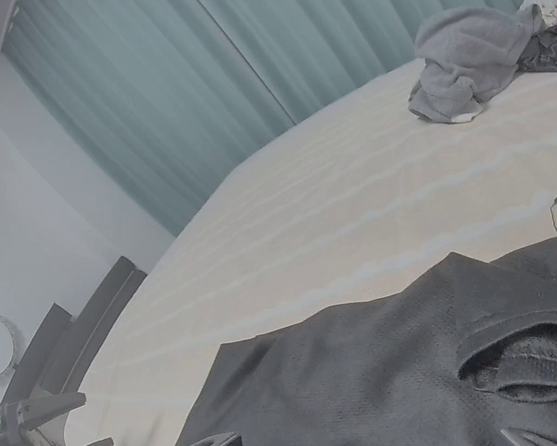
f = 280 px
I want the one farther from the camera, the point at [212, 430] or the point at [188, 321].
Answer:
the point at [188, 321]
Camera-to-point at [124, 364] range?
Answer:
roughly 51 cm
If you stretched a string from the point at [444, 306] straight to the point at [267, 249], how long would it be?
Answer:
roughly 27 cm
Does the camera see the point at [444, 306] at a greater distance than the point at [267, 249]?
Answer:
no
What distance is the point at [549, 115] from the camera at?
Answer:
roughly 19 cm
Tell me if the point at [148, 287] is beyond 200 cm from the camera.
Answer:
no
